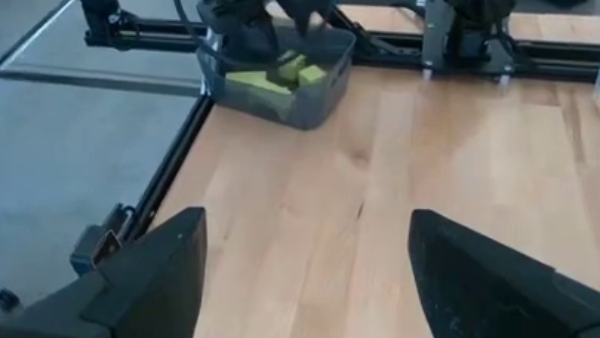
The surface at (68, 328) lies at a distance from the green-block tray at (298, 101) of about 58.1 cm.
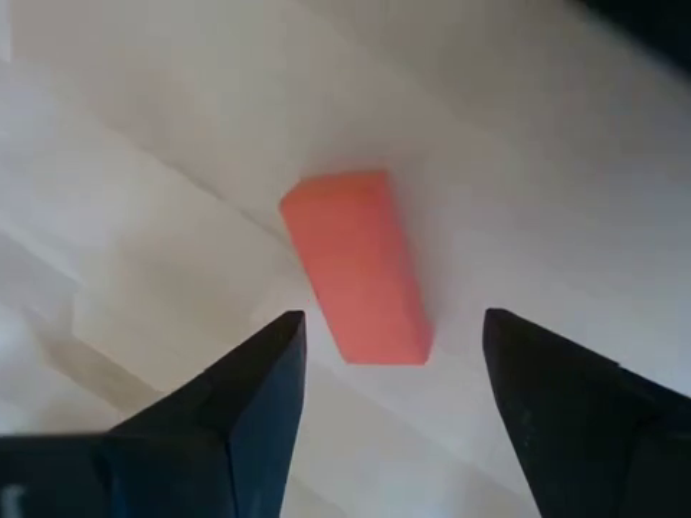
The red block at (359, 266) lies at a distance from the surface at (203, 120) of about 6.5 cm.
